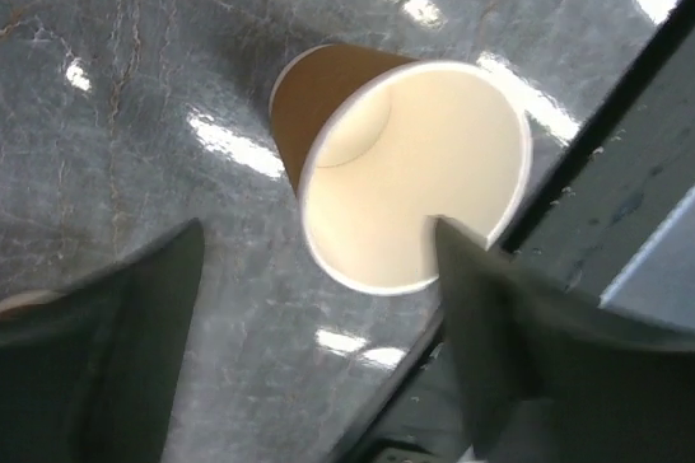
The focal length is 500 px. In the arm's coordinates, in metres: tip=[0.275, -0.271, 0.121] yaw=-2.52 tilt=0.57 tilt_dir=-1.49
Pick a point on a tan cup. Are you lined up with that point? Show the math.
Tan cup: pixel (393, 141)
Where the gripper would land: (307, 215)
Gap right in the picture ≈ 0.067 m
Gap up in the picture ≈ -0.010 m (as if seen from straight overhead; perspective puts the point's pixel above the landing spot)
Picture right, in the arm's axes = (cos(yaw), sin(yaw)) = (cos(-2.52), sin(-2.52)) = (-0.813, -0.582)
Picture up, in the arm's axes = (-sin(yaw), cos(yaw)) = (0.582, -0.813)
Move = gap right × picture right + gap up × picture up = 0.067 × (-0.813, -0.582) + (-0.010) × (0.582, -0.813) = (-0.060, -0.031) m
Goal = tip + move = (0.275, -0.271) + (-0.060, -0.031) = (0.215, -0.302) m
Distance to move = √((-0.060)² + (-0.031)²) = 0.068 m
Lined up (within 0.02 m)? 0.068 ≥ 0.02, so no
